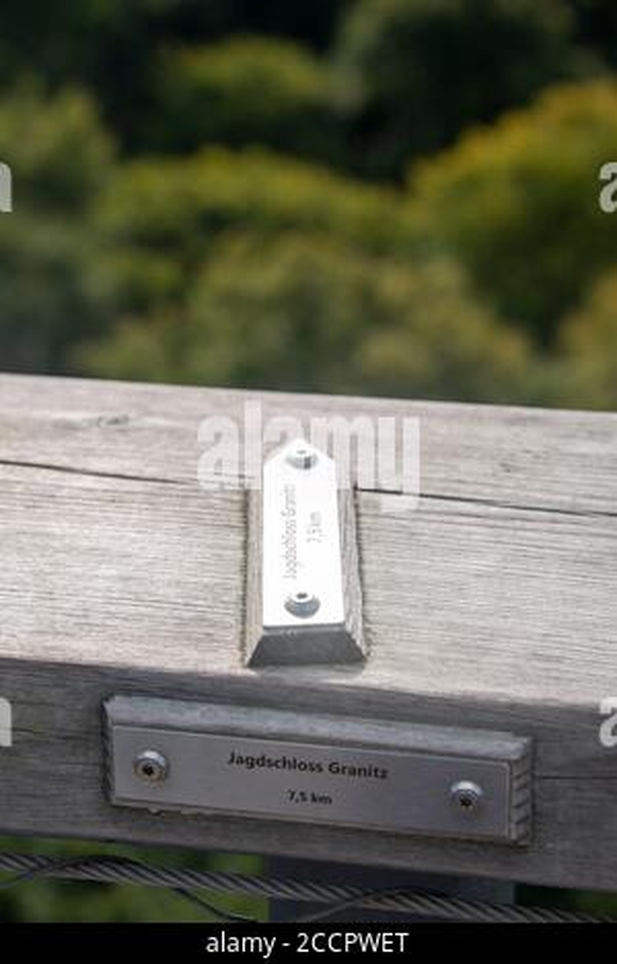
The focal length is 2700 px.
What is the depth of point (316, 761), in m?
0.802
